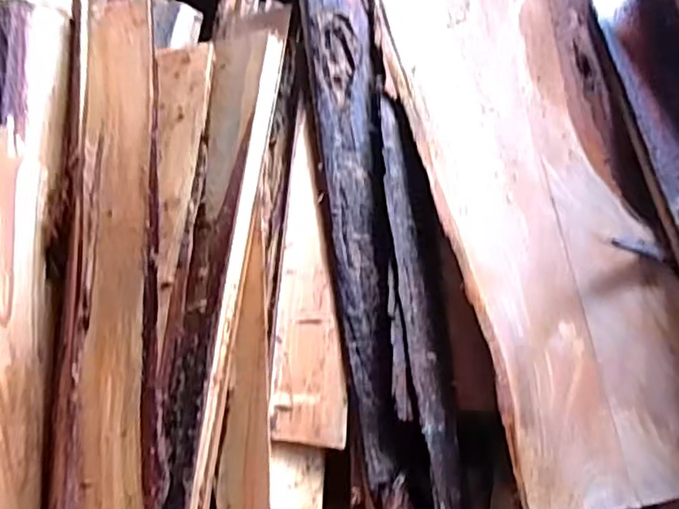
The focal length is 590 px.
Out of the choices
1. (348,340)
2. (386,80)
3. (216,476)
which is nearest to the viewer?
(216,476)

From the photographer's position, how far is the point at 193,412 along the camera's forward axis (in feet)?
1.354

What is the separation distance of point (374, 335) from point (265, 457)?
4.94 inches

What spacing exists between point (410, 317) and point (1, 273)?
0.294 m

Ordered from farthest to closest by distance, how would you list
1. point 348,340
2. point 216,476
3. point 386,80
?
1. point 386,80
2. point 348,340
3. point 216,476

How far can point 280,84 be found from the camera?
498mm

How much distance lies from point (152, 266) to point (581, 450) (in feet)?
1.104

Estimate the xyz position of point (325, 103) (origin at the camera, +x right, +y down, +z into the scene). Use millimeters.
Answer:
(-11, -127, 494)

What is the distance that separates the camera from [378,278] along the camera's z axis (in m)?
0.480

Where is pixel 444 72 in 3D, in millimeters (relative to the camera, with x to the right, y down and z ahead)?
(93, -161, 516)

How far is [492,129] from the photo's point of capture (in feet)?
1.628

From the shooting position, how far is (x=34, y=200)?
17.20 inches

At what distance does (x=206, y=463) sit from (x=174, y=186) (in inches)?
8.05

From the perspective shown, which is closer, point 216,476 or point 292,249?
point 216,476

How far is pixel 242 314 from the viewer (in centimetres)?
44.3

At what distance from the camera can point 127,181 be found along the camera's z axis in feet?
1.502

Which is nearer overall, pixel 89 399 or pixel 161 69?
pixel 89 399

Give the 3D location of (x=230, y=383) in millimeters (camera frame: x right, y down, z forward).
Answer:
(-78, 92, 428)

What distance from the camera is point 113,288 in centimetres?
43.5

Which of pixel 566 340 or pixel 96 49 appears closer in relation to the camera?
pixel 566 340

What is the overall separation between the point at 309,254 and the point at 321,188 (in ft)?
0.192

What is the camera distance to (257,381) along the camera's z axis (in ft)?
1.384

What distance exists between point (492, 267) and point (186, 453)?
26.2 centimetres
